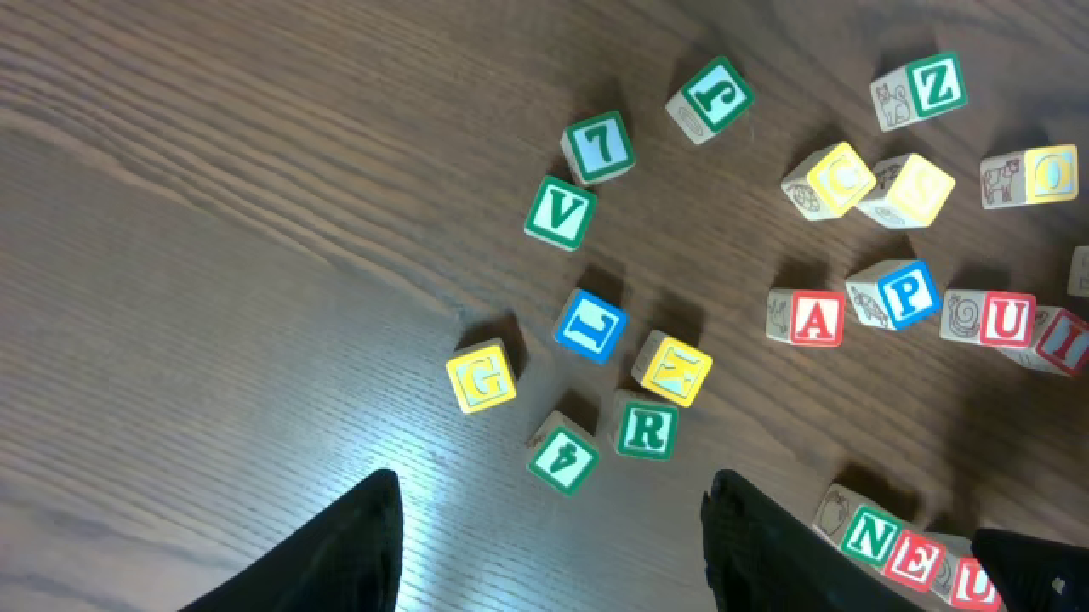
2 inches: is the green-framed cube seen at <565, 204> wider than that? Yes or no?

no

Please tell me the depth of the yellow-faced cube seen at <478, 366> as seen from the camera. Round it.

about 11 inches

Depth of the green-framed cube seen at <565, 204> from the viewer? Round it.

about 11 inches

Would a 2 inches slot accommodate the yellow-faced cube seen at <478, 366> widthwise? Yes or no?

yes

